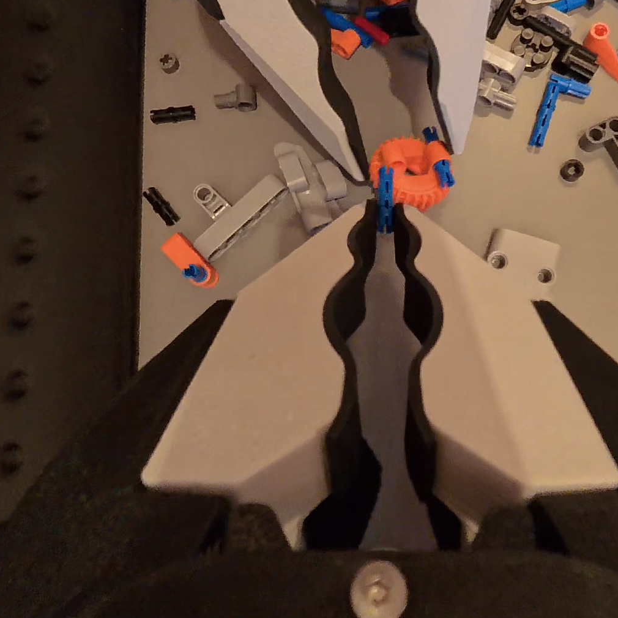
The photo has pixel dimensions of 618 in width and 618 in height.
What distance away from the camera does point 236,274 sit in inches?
7.31

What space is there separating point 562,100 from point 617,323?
0.281ft

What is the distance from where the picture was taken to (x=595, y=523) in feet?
0.191

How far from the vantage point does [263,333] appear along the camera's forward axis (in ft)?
0.294

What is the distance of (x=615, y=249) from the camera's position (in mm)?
158

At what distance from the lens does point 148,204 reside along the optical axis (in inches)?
7.70

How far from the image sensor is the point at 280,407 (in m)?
0.077

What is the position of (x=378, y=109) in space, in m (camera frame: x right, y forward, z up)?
(0.028, 0.181, 0.078)

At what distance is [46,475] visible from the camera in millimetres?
73

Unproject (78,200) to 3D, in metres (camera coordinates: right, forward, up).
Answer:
(-0.077, 0.181, 0.039)

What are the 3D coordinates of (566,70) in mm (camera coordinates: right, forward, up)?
(97, 163, 90)

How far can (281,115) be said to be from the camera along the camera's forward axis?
189 millimetres

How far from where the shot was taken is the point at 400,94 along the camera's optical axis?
0.180 meters
